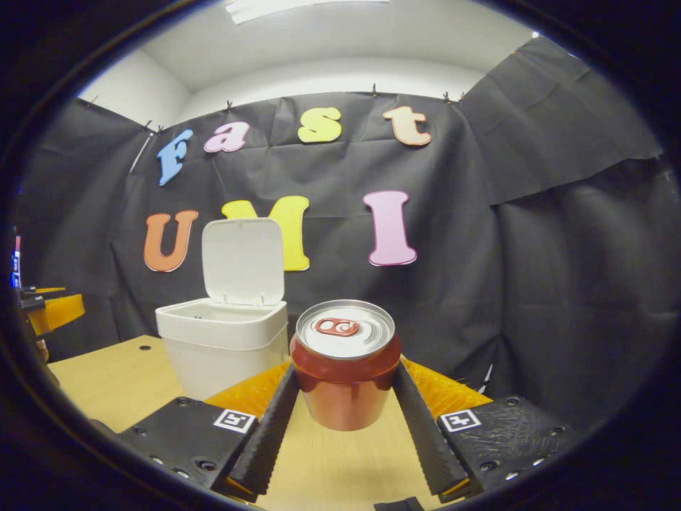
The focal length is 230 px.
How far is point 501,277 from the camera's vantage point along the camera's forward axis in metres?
0.695

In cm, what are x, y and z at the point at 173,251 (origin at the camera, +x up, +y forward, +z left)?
(2.8, 79.7, 73.8)

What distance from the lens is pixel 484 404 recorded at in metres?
0.059

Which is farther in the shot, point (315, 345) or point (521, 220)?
point (521, 220)

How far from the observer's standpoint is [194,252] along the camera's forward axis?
2.638 ft

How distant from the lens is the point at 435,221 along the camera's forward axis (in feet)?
2.530

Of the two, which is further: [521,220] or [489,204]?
[489,204]

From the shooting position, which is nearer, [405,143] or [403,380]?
[403,380]

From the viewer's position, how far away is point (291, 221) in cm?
81.7

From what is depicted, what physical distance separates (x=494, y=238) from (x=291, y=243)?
2.497 feet

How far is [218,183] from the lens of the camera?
84.7 centimetres

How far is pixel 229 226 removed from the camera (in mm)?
445

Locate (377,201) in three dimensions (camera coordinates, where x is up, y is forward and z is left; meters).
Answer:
(0.225, 0.793, -0.134)

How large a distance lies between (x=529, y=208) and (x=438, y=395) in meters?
0.778

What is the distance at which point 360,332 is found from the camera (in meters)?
0.113

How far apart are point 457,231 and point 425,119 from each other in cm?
61.2

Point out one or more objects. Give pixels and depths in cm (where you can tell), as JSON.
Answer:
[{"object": "red pop can", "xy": [345, 372], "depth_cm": 9.5}, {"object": "wooden desk", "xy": [106, 383]}, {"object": "white garbage bin", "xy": [223, 344], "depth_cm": 25.2}]

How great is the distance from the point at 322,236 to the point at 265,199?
0.947ft
